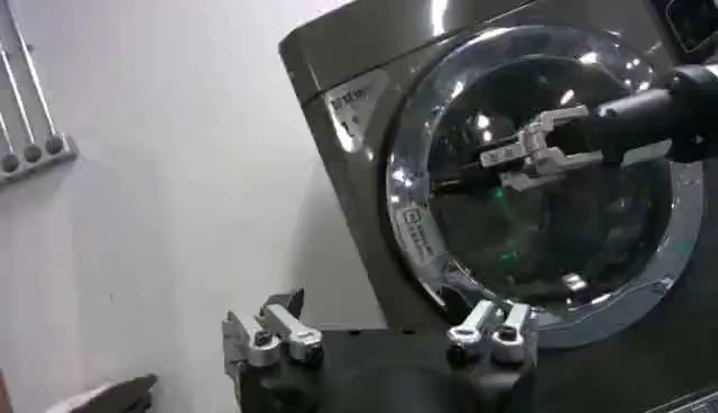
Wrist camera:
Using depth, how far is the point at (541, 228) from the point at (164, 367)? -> 1.35 m
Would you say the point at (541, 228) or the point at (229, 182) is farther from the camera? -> The point at (229, 182)
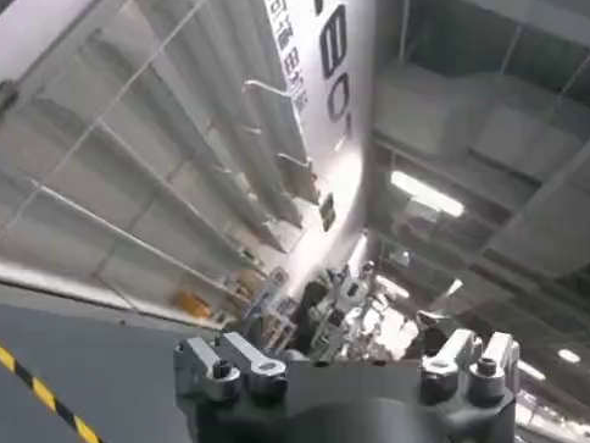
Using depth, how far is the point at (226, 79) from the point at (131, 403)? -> 1.70 m
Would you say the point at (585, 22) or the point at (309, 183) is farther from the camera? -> The point at (309, 183)
